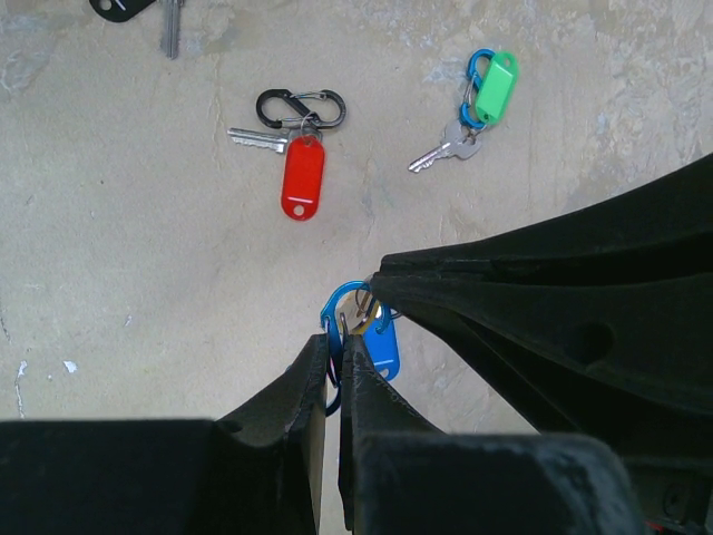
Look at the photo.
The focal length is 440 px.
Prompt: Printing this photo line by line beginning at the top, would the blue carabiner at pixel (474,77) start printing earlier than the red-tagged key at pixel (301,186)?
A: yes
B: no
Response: A

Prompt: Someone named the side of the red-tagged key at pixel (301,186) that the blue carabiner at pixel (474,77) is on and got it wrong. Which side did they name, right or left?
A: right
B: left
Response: B

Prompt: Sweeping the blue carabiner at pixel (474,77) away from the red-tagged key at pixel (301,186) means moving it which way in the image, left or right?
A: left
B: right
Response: B

